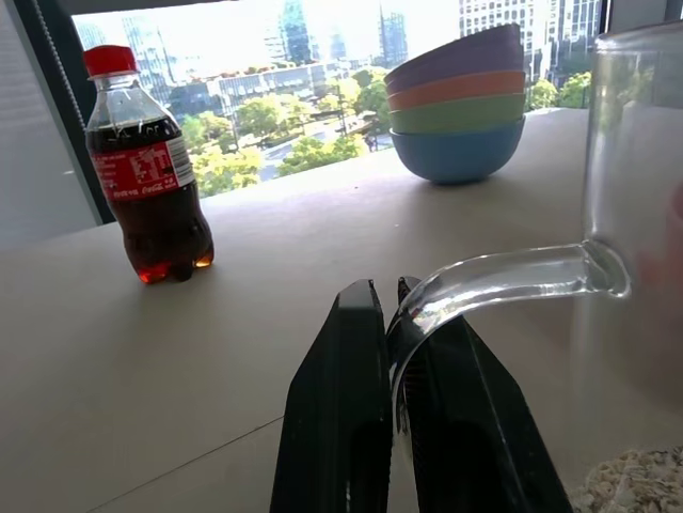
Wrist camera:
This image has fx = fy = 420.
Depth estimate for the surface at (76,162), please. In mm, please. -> 825
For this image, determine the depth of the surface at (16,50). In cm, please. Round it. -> 71
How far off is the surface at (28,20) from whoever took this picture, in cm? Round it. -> 72
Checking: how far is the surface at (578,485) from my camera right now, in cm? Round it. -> 11
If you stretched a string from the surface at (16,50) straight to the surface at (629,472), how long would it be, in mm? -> 971
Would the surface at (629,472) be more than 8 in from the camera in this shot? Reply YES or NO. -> NO.
